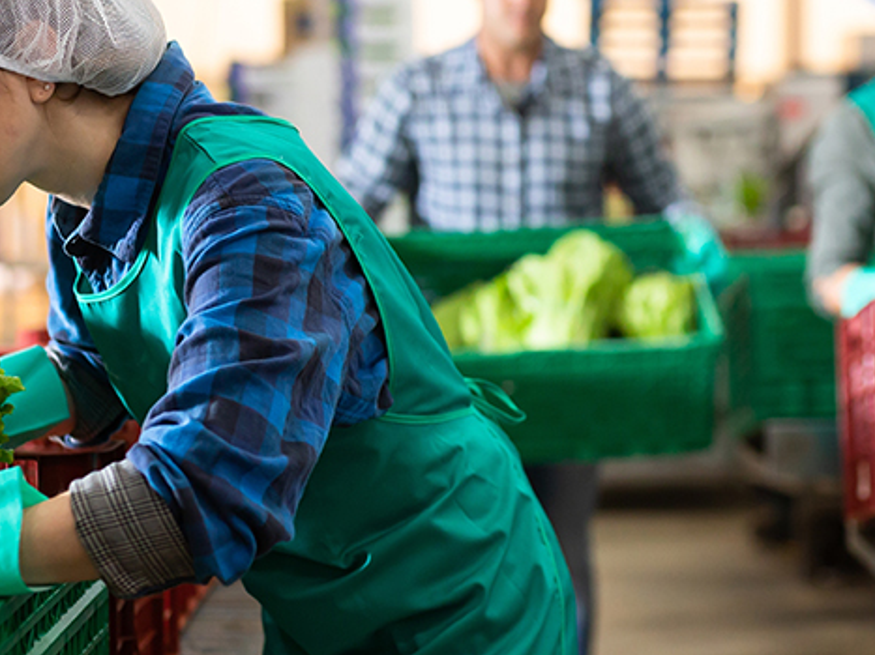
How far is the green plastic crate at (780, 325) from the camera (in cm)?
340.8
